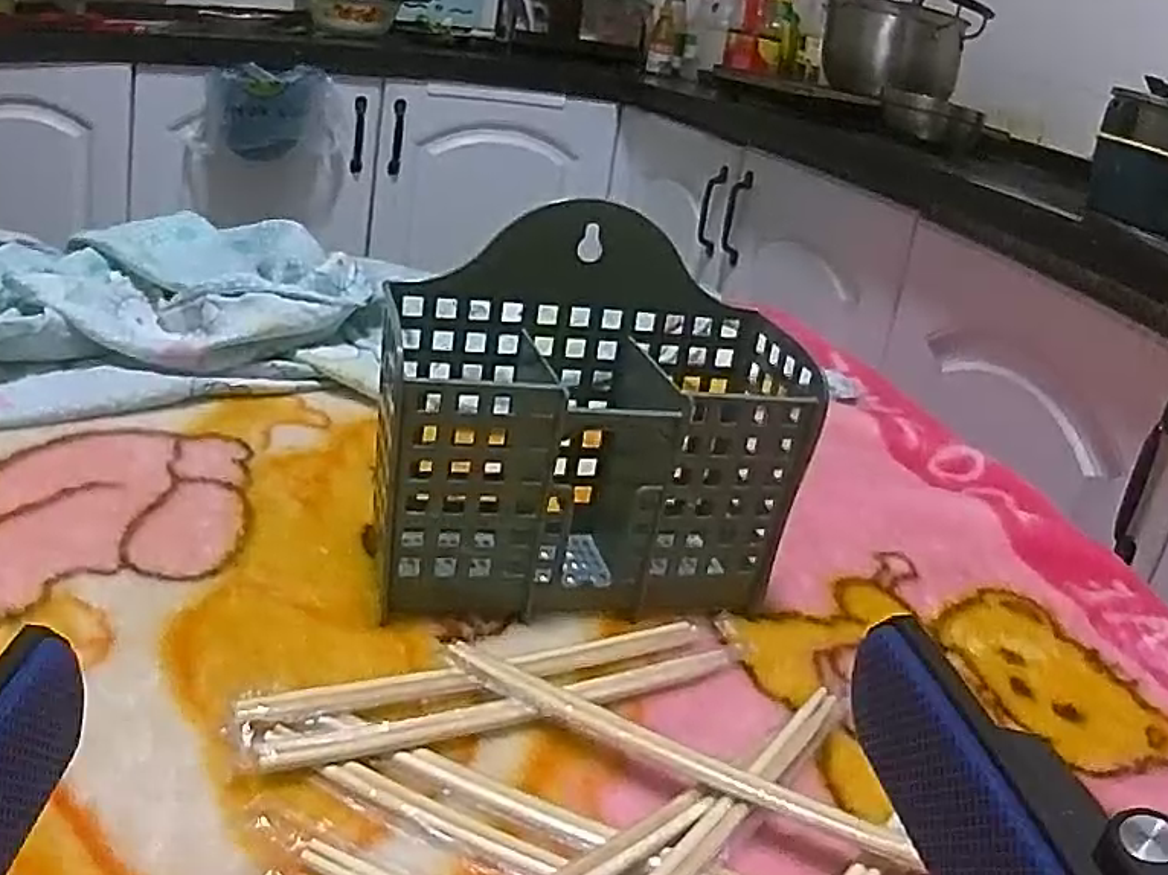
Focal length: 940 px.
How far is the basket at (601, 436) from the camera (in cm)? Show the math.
Real span: about 17.3 cm
Opposite edges: (595, 610), (606, 201)
Span in pixels = sqrt((606 - 595)^2 + (610 - 201)^2) = 409 px
Distance = focal length * real span / span in pixels = 940 * 17.3 / 409 = 39.8 cm
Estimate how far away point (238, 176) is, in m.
1.489
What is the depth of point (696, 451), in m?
0.361
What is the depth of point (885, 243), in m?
0.863
